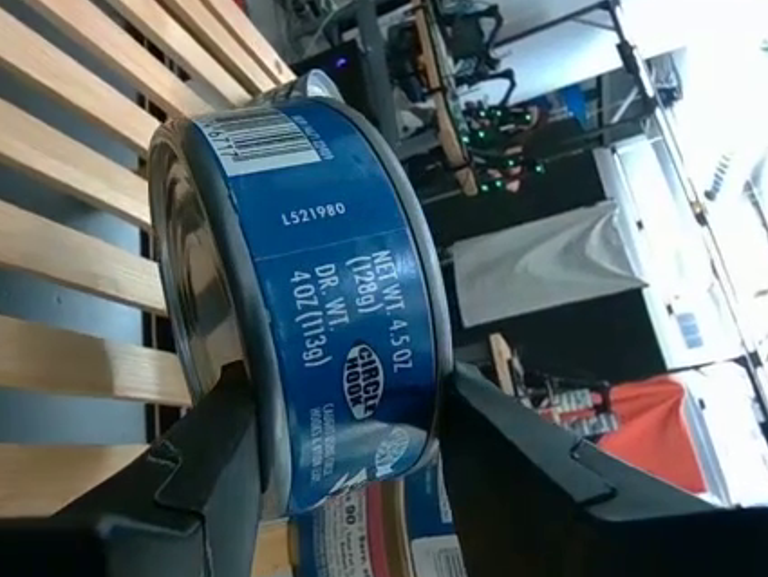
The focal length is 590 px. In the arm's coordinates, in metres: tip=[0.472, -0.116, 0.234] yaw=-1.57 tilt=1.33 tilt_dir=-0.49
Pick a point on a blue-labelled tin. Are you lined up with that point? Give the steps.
Blue-labelled tin: at (304, 288)
Where the gripper would land if lowered vertically: (87, 463)
Error right in the picture ≈ -0.030 m, ignoring height (the point only appears right of the landing spot because of the viewpoint)
Error up in the picture ≈ 0.003 m
Picture right, in the arm's axes = (cos(yaw), sin(yaw)) = (cos(-1.57), sin(-1.57)) = (0.001, -1.000)
Picture up, in the arm's axes = (-sin(yaw), cos(yaw)) = (1.000, 0.001)
Move = error right * picture right + error up * picture up = -0.030 * (0.001, -1.000) + 0.003 * (1.000, 0.001) = (0.003, 0.030) m
New position = tip + move = (0.472, -0.116) + (0.003, 0.030) = (0.475, -0.086) m
Distance to move = sqrt(0.003^2 + 0.030^2) = 0.030 m
Lined up (within 0.02 m)? 0.030 >= 0.02, so no
